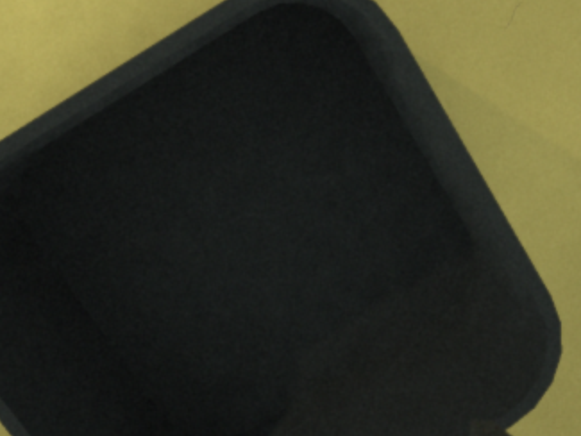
Give the depth of the spot at pixel <42, 431> relative to the camera.
[1] 27 cm
[2] 18 cm
Answer: 2
How far off is the bin seen at <240, 265> from the spot at pixel <421, 413>?
[1] 5 cm
[2] 12 cm
[3] 7 cm
Answer: 3
The spot at pixel <195, 75> is less than 30 cm from camera, true?
[1] No
[2] Yes
Answer: 2
For this image, determine the depth of the bin seen at <240, 265>.
[1] 44 cm
[2] 23 cm
[3] 86 cm
Answer: 2
Guess how far the spot at pixel <47, 193> is from the lens.
[1] 22 cm
[2] 86 cm
[3] 44 cm
[4] 169 cm
Answer: 1
